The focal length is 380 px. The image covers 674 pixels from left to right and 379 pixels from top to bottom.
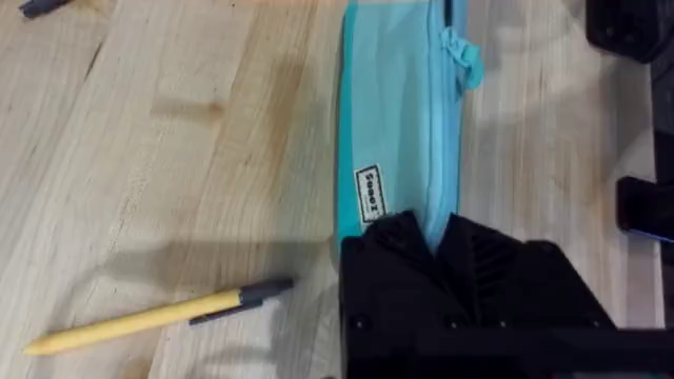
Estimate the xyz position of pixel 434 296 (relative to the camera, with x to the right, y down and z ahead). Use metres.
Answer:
(0.036, 0.037, 0.136)

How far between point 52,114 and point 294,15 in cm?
17.9

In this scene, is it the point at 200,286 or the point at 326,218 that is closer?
the point at 200,286

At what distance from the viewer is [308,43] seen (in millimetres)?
291

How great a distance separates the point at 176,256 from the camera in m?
0.24

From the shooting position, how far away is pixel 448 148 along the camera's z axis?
19.6 centimetres

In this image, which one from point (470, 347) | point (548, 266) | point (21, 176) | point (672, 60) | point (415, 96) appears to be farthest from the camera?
point (672, 60)

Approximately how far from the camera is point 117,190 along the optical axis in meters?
0.24

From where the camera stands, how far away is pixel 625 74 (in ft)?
1.15

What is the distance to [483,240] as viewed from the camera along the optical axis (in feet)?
0.54

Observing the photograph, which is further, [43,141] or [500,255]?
[43,141]

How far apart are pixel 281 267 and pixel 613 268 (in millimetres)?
255

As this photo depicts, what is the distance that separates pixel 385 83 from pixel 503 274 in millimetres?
118

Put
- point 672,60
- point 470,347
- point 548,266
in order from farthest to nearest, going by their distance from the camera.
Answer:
point 672,60
point 548,266
point 470,347

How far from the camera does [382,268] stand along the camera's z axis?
0.15m

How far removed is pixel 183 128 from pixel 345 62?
0.389 feet

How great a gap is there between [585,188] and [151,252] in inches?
12.85

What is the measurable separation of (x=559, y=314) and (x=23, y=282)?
10.50 inches

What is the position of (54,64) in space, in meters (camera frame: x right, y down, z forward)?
(-0.183, -0.084, 0.250)

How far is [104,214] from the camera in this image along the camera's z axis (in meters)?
0.23

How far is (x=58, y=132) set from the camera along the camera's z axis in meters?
0.24

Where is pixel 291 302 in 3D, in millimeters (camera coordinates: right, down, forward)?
(-27, 69, 243)

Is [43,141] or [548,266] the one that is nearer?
[548,266]
